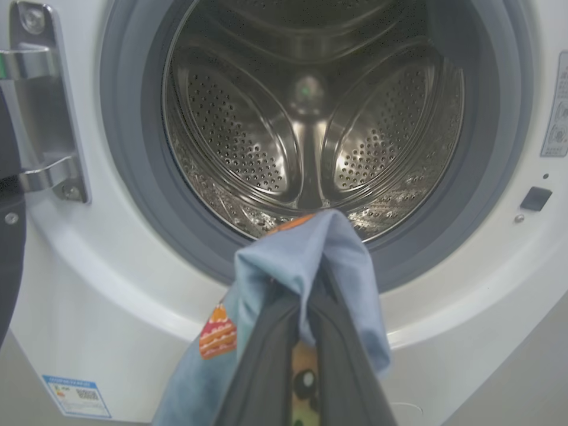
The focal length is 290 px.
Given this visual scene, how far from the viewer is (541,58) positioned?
0.572 feet

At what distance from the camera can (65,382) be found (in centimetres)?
36.9

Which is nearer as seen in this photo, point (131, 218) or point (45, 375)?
point (131, 218)

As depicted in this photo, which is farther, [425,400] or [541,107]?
[425,400]

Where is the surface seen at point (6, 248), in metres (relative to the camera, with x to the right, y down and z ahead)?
(-0.178, 0.023, 0.198)

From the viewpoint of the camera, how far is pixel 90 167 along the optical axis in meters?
0.23

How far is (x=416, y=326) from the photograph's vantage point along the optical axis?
311 mm

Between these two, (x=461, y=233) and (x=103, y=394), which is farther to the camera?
(x=103, y=394)

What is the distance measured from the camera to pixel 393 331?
0.32m

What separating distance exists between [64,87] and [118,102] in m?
0.03

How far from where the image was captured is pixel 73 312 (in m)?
0.30

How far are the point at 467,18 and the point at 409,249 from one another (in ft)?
0.63

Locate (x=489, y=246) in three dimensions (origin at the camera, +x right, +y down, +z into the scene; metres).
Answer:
(0.194, 0.032, 0.259)

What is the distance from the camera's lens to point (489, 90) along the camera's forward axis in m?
0.19

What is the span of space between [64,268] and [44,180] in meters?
0.10

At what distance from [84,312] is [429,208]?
34.6 cm

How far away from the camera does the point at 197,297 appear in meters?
0.30
